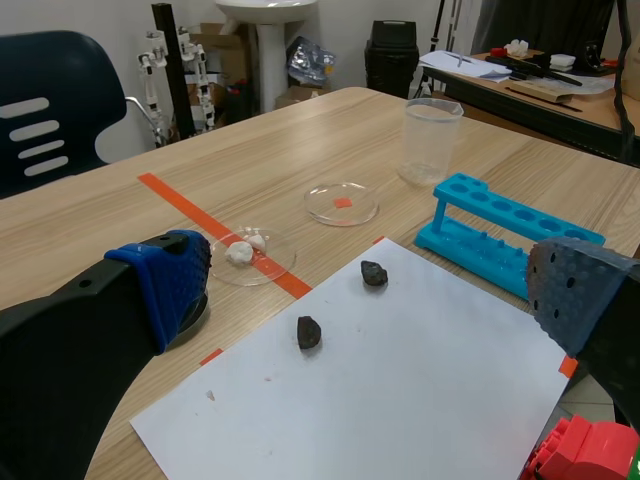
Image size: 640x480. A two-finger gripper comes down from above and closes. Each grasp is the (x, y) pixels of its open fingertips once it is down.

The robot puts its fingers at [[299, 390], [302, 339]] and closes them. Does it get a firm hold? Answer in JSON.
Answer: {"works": false, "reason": "finger_hits_object"}

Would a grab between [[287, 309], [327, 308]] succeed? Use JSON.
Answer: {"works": false, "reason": "misses"}

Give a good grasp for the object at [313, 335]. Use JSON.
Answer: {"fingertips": [[283, 337], [333, 336]]}

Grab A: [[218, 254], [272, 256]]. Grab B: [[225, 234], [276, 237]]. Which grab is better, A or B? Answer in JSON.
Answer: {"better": "A", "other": "slips"}

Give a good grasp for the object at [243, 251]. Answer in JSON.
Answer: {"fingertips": [[228, 244], [266, 260]]}

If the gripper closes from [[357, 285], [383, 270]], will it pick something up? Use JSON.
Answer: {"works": true}

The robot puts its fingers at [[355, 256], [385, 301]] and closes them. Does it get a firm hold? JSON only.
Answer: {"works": true}

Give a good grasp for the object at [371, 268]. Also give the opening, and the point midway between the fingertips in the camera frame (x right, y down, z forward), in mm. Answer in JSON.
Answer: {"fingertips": [[353, 292], [386, 265]], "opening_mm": 51, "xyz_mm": [45, 30, 378]}

